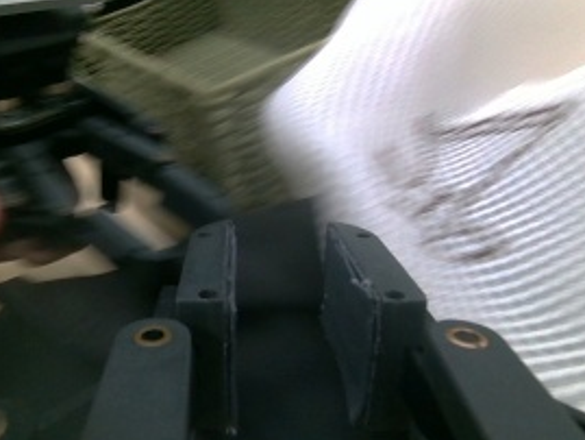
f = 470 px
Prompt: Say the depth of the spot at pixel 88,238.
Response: About 18.5 centimetres.

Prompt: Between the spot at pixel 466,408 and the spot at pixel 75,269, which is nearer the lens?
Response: The spot at pixel 466,408.

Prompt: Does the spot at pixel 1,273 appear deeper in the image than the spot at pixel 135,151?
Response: Yes.

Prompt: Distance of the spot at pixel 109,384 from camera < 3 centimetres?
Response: No.

